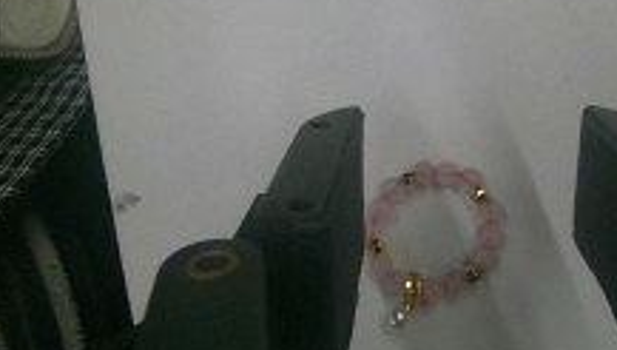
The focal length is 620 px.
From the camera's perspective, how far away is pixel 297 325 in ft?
0.232

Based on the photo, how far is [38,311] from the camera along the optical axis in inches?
7.53

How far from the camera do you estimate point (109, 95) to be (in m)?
0.142

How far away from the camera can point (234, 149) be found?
5.28 inches

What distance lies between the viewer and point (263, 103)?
135mm

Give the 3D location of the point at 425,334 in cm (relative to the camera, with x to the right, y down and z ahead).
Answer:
(2.3, 3.0, 11.9)

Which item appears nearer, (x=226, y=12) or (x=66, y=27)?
(x=226, y=12)

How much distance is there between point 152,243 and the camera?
13.4 cm

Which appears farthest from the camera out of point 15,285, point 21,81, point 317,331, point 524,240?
point 21,81

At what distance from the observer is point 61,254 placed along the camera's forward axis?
20.4cm

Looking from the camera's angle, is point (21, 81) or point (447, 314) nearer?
point (447, 314)

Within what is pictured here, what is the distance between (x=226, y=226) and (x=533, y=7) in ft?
0.261

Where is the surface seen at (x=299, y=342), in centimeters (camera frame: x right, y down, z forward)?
(-0.1, 1.8, 7.1)

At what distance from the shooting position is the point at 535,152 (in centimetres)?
12.1

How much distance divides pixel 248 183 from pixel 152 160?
2.2 cm

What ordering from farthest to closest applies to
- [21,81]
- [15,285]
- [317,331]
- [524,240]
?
[21,81], [15,285], [524,240], [317,331]

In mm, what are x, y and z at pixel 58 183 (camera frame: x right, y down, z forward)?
(-75, 2, 204)

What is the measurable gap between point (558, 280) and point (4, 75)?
18.4 centimetres

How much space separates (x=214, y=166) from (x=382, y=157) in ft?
0.115

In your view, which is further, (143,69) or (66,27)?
(66,27)

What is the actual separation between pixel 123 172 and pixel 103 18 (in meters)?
0.037

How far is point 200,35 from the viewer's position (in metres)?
0.141

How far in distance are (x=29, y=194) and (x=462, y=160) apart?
0.465 feet
